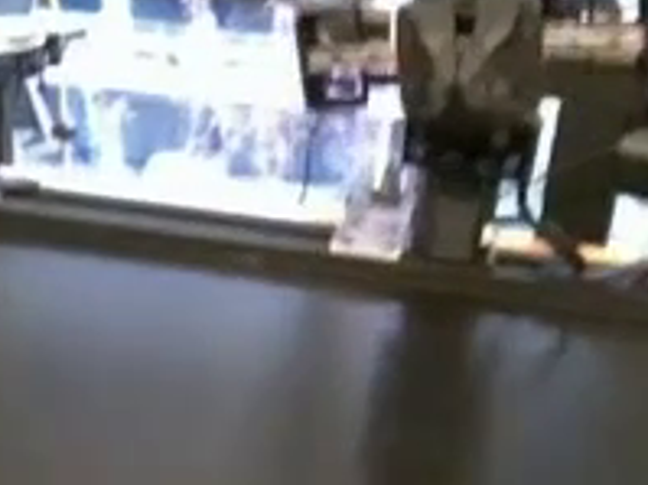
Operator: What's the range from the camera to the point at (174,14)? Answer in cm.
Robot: 278.2
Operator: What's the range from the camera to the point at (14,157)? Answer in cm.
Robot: 230.1
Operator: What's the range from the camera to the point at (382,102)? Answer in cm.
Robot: 60.4
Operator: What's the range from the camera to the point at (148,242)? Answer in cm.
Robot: 74.7
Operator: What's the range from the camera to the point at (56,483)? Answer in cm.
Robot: 43.9
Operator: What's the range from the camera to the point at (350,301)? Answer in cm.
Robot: 69.6
